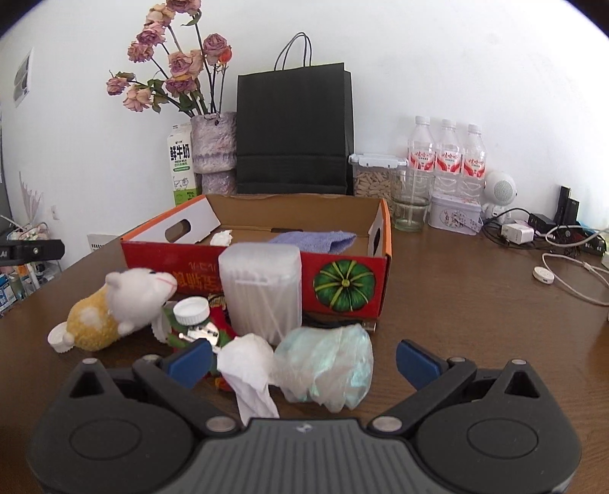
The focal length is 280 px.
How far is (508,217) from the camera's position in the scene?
535 mm

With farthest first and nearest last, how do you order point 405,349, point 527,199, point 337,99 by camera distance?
point 527,199, point 337,99, point 405,349

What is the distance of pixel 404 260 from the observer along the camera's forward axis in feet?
1.320

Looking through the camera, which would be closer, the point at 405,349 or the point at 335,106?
the point at 405,349

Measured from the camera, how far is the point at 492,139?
1.653 feet

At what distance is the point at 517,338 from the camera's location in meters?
0.237

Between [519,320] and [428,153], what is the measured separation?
1.355 feet

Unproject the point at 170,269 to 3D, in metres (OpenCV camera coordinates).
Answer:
(-0.160, -0.006, 0.310)

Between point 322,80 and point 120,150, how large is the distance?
0.812 meters

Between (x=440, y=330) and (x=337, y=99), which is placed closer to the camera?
(x=440, y=330)

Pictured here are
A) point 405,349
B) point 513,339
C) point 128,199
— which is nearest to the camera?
point 405,349

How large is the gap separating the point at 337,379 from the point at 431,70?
2.209 feet

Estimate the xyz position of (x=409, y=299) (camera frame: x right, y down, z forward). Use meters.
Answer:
(0.121, 0.029, 0.314)

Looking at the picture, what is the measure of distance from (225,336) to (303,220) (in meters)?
0.309

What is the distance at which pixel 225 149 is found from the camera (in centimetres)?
60.9

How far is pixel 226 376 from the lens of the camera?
180mm

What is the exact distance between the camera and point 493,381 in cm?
7.2

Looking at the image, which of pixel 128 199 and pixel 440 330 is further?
pixel 128 199

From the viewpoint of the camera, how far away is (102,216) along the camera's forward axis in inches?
39.58

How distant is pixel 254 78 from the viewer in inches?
20.22

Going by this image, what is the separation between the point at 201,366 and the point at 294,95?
573 mm

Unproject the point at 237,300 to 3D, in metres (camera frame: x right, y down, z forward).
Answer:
(-0.056, 0.021, 0.230)

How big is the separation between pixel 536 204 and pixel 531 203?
0.059 feet
